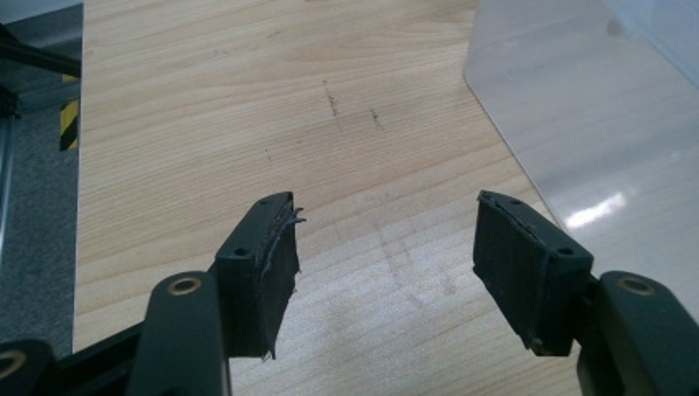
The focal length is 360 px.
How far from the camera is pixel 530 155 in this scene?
174mm

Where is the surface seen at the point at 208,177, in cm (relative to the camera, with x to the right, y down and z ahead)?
(-7.7, -1.1, 19.5)

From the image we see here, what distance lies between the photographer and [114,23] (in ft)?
0.857

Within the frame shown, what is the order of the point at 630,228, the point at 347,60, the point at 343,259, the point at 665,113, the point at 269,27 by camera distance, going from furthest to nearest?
the point at 269,27 > the point at 347,60 > the point at 343,259 > the point at 630,228 > the point at 665,113

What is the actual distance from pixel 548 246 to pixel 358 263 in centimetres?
10.3

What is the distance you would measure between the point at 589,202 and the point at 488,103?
0.247ft

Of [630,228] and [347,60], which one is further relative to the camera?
[347,60]

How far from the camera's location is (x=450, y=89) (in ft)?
0.689

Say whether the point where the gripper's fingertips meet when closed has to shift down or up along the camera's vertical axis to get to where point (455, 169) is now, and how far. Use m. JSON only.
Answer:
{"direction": "up", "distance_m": 0.022}

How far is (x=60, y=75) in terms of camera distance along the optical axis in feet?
3.668

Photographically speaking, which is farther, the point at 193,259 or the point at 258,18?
the point at 258,18

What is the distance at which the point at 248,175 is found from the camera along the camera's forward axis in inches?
7.63

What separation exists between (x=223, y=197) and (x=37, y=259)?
954 mm

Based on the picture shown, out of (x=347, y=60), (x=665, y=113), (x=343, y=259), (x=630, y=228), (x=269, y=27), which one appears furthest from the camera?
(x=269, y=27)

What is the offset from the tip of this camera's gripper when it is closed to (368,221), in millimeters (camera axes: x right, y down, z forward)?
(-1, 5, 63)

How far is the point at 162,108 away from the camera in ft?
0.724

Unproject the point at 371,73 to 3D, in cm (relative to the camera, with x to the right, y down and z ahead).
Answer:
(1.3, -7.6, 22.1)

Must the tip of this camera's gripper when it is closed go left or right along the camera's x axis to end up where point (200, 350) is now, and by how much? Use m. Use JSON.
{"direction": "left", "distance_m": 0.031}

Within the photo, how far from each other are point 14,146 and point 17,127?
0.214ft

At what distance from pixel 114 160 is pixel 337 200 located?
0.133 metres

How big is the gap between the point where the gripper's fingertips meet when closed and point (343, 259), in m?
0.060

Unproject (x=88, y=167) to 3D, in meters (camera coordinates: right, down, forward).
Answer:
(-0.150, -0.017, 0.204)

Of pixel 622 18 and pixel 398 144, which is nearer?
pixel 622 18

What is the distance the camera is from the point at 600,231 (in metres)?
0.148

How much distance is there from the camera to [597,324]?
65 mm

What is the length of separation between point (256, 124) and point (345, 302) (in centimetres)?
11.5

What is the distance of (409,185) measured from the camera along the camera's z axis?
0.183 meters
